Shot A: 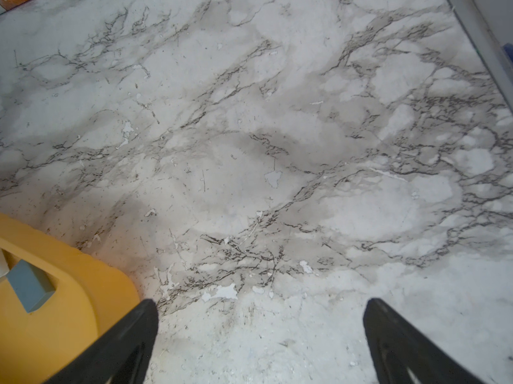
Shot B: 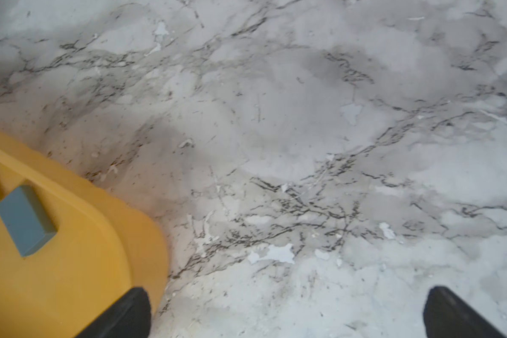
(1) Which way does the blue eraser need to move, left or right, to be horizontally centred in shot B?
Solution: right
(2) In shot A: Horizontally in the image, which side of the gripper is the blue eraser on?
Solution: left
